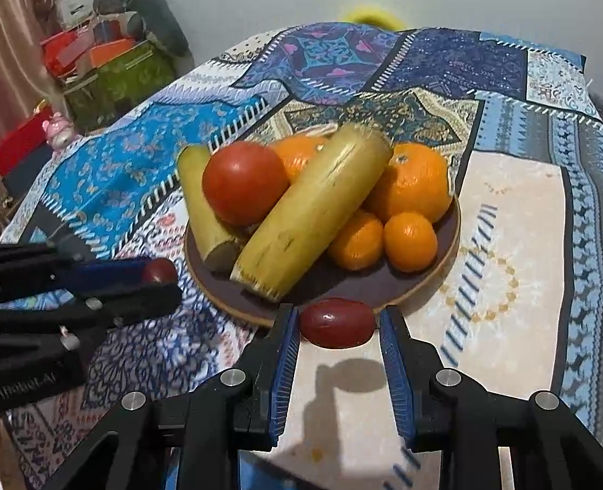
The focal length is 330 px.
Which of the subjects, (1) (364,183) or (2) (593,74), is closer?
(1) (364,183)

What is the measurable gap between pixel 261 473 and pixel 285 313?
0.302ft

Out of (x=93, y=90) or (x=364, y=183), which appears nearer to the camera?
(x=364, y=183)

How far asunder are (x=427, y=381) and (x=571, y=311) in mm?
150

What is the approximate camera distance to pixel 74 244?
0.889 ft

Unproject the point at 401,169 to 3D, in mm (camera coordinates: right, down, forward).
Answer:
(60, -46, 191)

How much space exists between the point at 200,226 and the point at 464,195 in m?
0.195

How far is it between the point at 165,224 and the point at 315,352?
0.552 feet

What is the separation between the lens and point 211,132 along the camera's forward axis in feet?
1.119

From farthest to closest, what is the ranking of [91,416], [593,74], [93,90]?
1. [93,90]
2. [593,74]
3. [91,416]

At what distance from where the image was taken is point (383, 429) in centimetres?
14.1

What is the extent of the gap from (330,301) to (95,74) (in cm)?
153.1

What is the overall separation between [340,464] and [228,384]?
97 mm

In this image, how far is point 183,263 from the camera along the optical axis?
0.239 metres

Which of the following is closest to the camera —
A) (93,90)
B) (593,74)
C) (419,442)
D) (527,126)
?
(419,442)

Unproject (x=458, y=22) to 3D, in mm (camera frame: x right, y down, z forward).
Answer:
(563, -831, 924)

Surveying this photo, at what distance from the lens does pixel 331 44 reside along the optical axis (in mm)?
476

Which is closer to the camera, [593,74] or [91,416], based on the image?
[91,416]

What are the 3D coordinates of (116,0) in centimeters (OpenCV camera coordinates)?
(-92.6, -113.5, 106.8)

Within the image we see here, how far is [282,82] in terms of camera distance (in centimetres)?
39.5

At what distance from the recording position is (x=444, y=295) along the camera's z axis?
0.182m

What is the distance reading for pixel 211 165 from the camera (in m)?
0.182

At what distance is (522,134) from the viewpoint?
0.942 ft
